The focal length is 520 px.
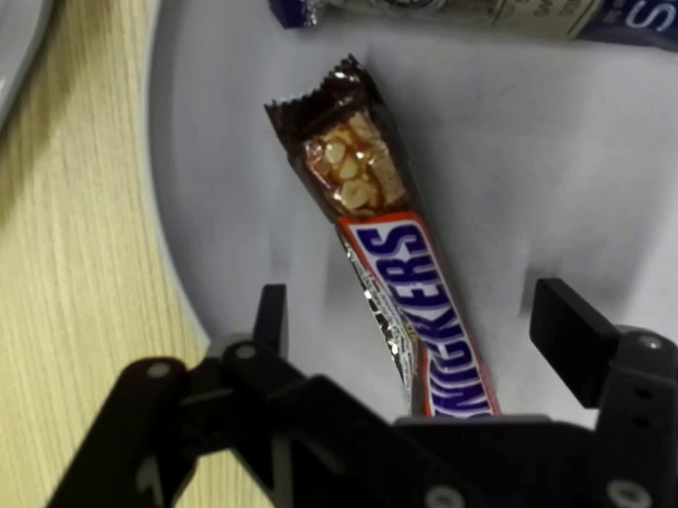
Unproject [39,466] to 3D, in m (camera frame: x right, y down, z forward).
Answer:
(-0.134, 0.095, 0.226)

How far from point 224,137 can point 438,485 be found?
0.412 ft

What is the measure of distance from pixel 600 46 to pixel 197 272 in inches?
5.53

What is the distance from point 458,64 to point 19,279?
0.178 metres

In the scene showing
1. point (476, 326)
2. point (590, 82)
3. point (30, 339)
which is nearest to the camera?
point (590, 82)

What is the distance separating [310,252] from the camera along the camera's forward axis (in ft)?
0.580

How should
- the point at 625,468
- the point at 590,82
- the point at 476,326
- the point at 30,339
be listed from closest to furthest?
1. the point at 625,468
2. the point at 590,82
3. the point at 476,326
4. the point at 30,339

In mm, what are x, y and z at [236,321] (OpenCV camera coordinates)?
(-36, 24, 181)

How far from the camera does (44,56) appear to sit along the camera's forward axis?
6.58 inches

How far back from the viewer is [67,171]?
17.9cm

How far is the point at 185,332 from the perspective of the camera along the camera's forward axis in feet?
0.644

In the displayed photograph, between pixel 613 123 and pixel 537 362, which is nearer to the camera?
pixel 613 123

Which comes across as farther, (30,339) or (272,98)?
(30,339)

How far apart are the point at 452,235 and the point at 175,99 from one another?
9.8cm

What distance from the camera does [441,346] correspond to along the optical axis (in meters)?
0.151

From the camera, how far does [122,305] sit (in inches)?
7.69

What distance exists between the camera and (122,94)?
0.554 feet

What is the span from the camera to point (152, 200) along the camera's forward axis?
0.161m

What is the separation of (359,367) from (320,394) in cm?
9.7

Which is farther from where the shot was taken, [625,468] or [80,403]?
[80,403]

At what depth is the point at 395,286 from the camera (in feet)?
0.487

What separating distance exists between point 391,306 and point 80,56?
5.12 inches

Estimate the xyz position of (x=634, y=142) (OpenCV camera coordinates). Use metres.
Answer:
(0.087, -0.033, 0.156)
